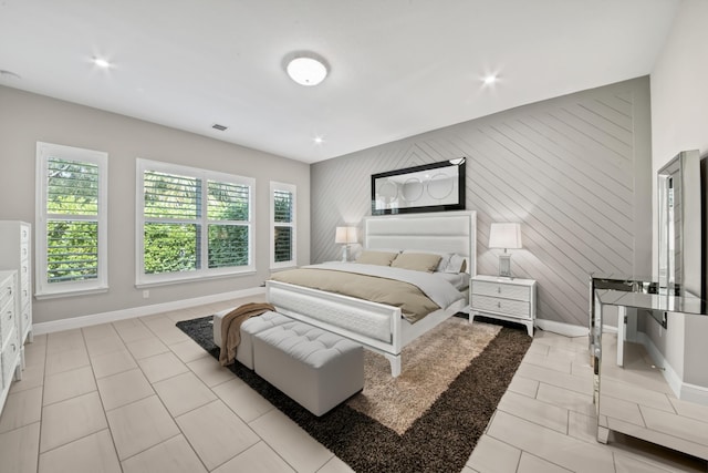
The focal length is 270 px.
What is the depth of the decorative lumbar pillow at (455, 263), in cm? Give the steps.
Endpoints: (445, 267), (466, 267)
Real size: about 28.3 cm
Size in pixels = 466 - 445 = 21 px
Depth = focal length * real size / size in pixels = 270 * 28.3 / 21 = 363.9 cm
